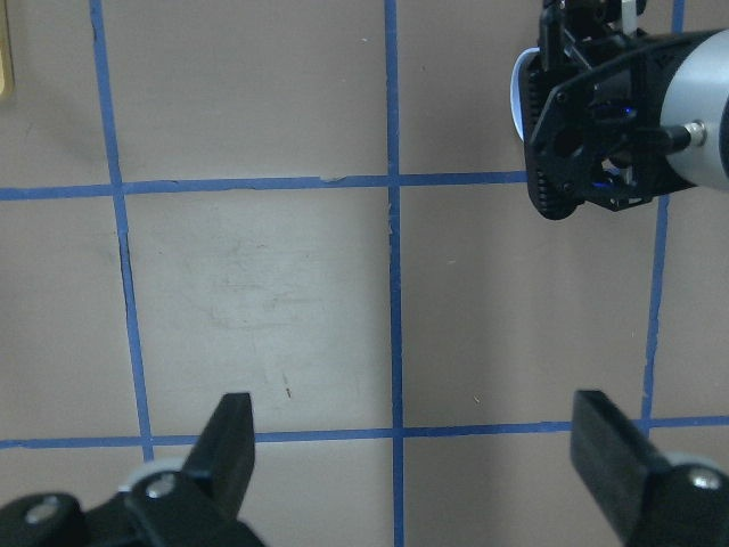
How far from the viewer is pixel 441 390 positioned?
1.648 ft

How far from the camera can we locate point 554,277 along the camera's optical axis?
48.2 centimetres

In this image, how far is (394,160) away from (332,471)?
0.988ft

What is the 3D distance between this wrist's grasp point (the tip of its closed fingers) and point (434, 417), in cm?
36.6

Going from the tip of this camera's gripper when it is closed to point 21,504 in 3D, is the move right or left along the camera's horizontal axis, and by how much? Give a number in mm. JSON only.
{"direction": "left", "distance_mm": 73}

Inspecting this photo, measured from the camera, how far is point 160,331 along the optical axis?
0.485 meters

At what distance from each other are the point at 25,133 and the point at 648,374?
23.47 inches

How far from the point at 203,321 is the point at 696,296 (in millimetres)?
452

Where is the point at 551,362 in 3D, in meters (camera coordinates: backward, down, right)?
(-0.499, 0.086, 0.167)

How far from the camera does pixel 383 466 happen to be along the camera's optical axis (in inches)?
20.35

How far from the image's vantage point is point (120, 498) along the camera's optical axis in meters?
0.100

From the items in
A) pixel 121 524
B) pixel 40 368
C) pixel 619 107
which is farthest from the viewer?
pixel 40 368

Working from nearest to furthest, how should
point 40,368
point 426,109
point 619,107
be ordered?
point 619,107
point 426,109
point 40,368

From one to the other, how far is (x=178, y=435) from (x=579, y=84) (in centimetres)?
45.2

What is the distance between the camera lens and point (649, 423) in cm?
51.4

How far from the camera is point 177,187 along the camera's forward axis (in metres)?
0.460

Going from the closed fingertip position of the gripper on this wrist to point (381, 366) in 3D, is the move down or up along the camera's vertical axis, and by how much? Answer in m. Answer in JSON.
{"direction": "down", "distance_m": 0.050}

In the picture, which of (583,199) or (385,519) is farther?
(385,519)

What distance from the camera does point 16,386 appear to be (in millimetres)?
493

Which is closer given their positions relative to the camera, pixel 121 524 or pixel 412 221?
pixel 121 524

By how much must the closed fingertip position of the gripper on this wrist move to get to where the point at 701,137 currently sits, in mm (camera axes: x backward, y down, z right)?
(-65, -95, 127)

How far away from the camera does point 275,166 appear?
18.02 inches

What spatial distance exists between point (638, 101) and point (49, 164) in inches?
17.70

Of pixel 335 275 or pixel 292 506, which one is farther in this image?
pixel 292 506

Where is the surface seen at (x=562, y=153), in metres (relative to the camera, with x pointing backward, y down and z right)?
(-0.271, -0.060, 0.096)

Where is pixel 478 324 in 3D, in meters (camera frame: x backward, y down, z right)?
(-0.490, 0.048, 0.097)

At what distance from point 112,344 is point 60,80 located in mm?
231
